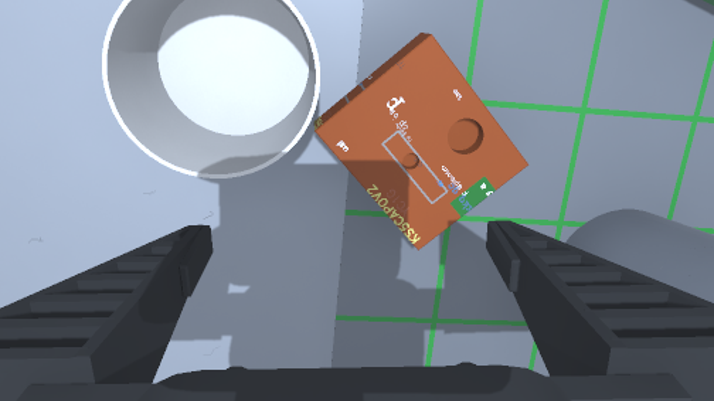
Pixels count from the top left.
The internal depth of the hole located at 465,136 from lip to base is 0.006 m.
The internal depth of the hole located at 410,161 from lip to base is 0.004 m.
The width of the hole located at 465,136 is 0.014 m.
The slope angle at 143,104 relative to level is 88 deg.
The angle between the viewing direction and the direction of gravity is 21 deg.
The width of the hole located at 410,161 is 0.007 m.
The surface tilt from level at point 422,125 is 0 deg.
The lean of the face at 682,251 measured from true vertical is 8 deg.
